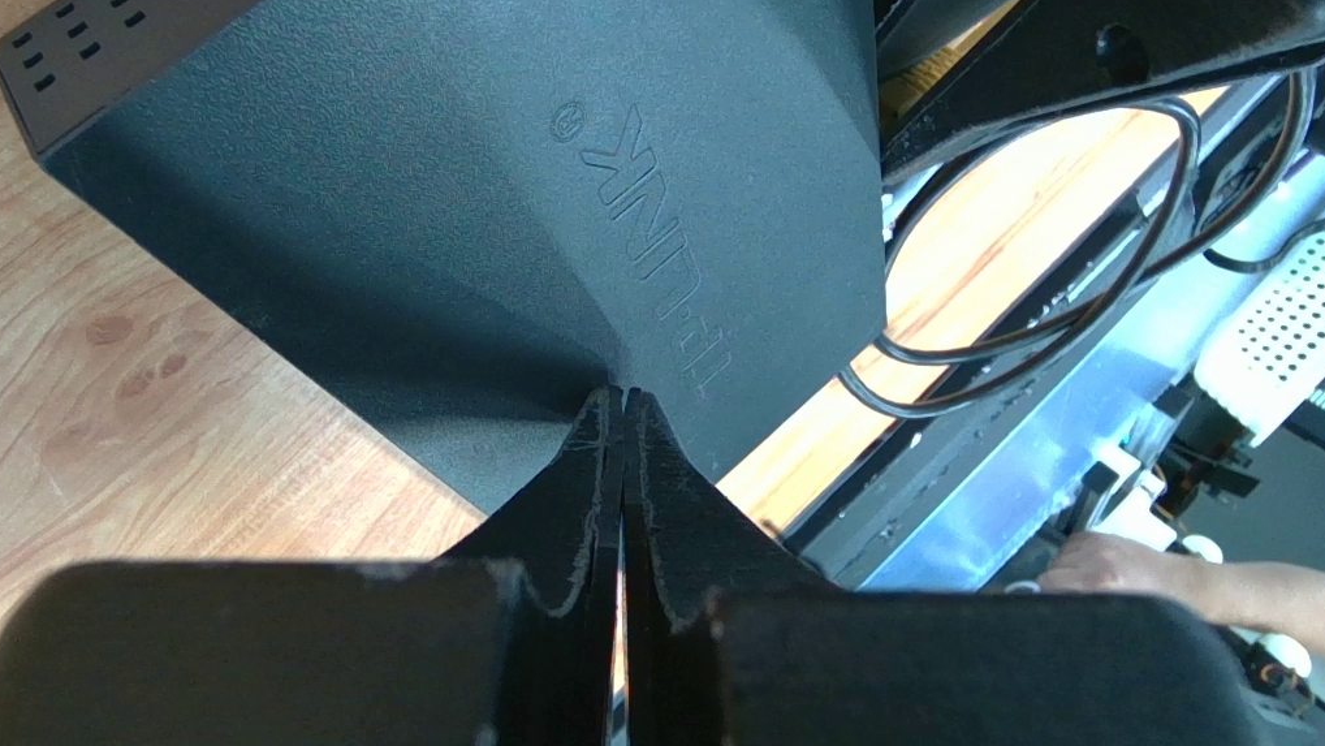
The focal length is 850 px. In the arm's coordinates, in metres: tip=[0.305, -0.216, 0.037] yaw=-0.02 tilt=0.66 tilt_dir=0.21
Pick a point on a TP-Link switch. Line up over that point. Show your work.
TP-Link switch: pixel (466, 162)
Spot straight below the gripper: (606, 396)
Gap right in the image: about -0.021 m
Gap up in the image: about 0.058 m
Image right, in the arm's axes = (cos(yaw), sin(yaw)) = (cos(-0.02), sin(-0.02)) = (1.000, -0.020)
Image up, in the arm's axes = (-sin(yaw), cos(yaw)) = (0.020, 1.000)
Move = gap right * image right + gap up * image up = -0.021 * (1.000, -0.020) + 0.058 * (0.020, 1.000) = (-0.020, 0.058) m
New position = tip + move = (0.305, -0.216) + (-0.020, 0.058) = (0.285, -0.158) m
Length of the move = sqrt((-0.020)^2 + 0.058^2) = 0.061 m
Lined up before moving (within 0.02 m)? 0.061 >= 0.02, so no
